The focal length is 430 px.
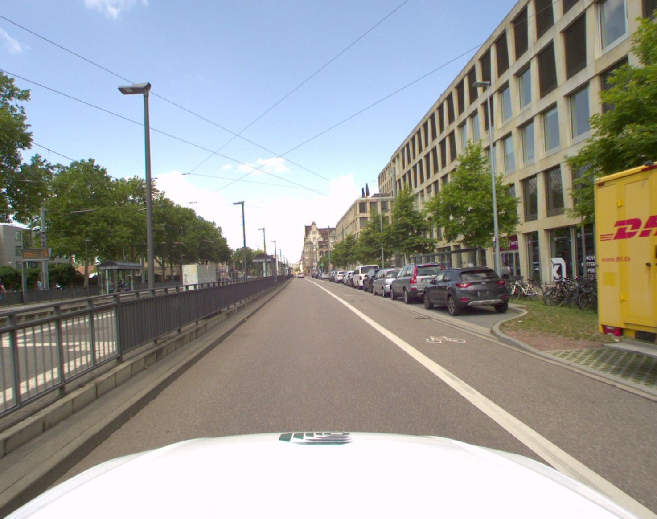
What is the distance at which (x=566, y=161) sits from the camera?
13.2 m

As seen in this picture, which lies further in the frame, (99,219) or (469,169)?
(99,219)

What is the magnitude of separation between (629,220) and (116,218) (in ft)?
175

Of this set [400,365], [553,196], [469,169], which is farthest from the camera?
[553,196]

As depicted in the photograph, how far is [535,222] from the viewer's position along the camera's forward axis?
29382 millimetres

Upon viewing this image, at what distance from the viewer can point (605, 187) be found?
6.63 meters

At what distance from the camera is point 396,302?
20813 millimetres

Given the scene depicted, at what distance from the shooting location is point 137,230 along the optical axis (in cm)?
5376

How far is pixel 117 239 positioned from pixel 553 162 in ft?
147

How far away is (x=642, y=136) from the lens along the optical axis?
10.1m

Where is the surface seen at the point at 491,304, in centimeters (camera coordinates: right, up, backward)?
(513, -141, -1400)

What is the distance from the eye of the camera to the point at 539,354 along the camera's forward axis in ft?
24.2

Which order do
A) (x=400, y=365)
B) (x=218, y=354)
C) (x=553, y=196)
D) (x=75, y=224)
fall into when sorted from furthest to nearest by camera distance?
(x=75, y=224), (x=553, y=196), (x=218, y=354), (x=400, y=365)

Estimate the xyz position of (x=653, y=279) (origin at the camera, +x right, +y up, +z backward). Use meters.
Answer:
(4.20, -0.27, -5.84)

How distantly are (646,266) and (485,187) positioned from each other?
1866cm

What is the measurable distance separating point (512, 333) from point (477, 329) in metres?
1.16

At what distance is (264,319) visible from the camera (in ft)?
45.6

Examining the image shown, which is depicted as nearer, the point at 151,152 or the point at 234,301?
the point at 151,152

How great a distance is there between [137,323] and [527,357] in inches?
243

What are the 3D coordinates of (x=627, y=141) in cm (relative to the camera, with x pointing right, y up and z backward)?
(694, 271, -1053)

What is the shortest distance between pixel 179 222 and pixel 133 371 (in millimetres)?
68569

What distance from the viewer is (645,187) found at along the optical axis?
5940mm

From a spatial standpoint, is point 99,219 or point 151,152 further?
point 99,219
